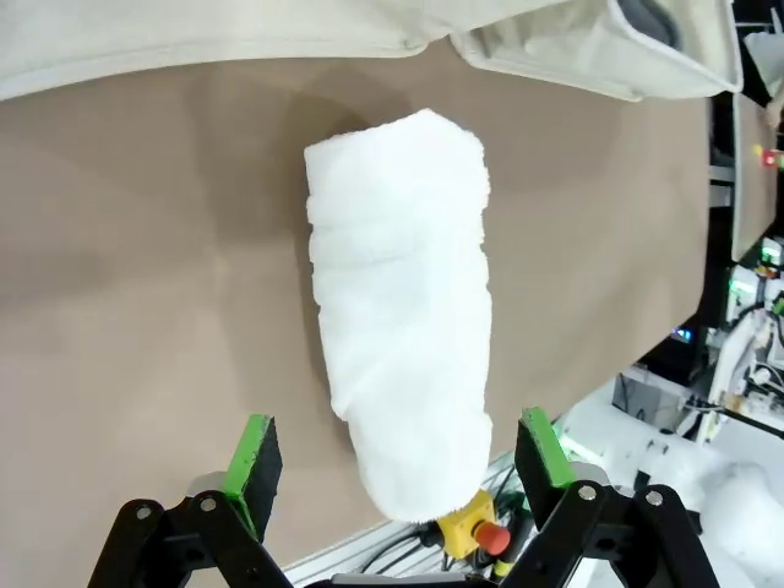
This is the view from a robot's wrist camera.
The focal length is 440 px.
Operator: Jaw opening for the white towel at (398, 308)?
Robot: Somewhere near 84 mm.
